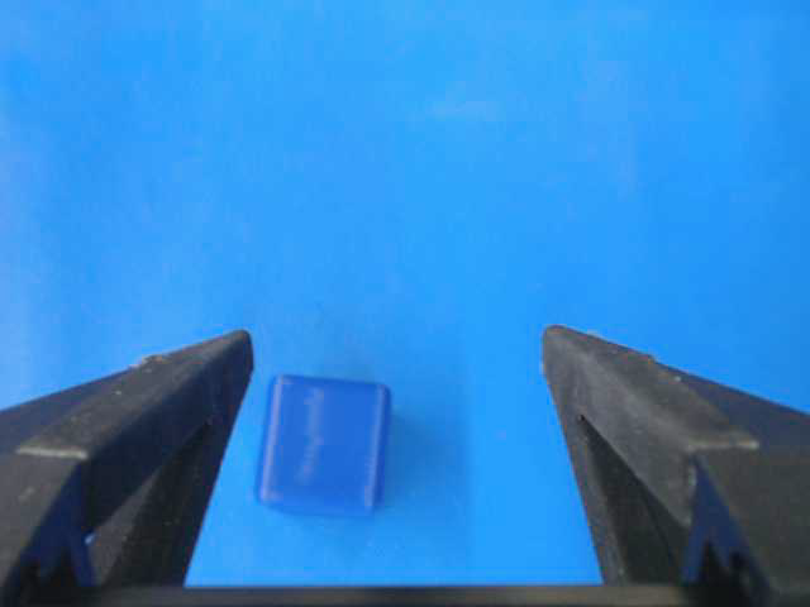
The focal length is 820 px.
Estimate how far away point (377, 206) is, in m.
0.319
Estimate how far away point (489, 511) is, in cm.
29.3
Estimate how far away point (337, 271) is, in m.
0.312
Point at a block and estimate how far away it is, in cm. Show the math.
Pixel: (324, 444)
Edges: (316, 514), (330, 378)
Apparent size = sqrt((330 - 316)^2 + (514 - 378)^2) = 137 px
Real size: about 4.3 cm
Distance = focal length * real size / apparent size = 820 * 4.3 / 137 = 25.7 cm
